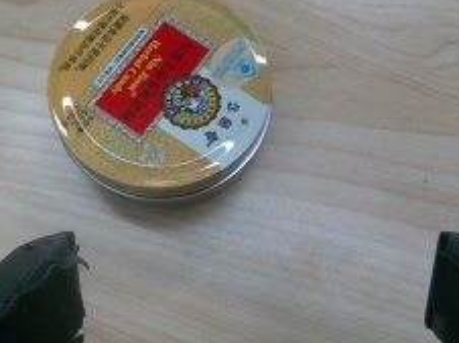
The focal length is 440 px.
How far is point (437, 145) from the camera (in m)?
0.16
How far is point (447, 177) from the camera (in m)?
0.16
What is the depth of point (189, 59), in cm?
13.8
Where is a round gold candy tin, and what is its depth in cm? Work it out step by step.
Location: (161, 82)
Opposite edges: (49, 95), (271, 95)
Apparent size = 271 - 49 = 222 px
Physical size: about 6.8 cm
Distance = focal length * physical size / apparent size = 440 * 6.8 / 222 = 13.5 cm
